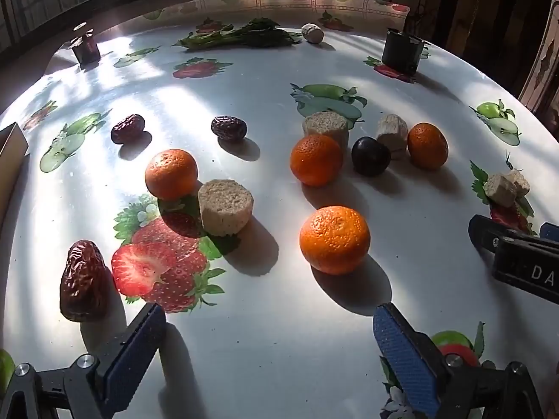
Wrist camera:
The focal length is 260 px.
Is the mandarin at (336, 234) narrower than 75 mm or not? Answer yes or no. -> yes
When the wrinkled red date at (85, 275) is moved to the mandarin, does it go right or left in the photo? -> right
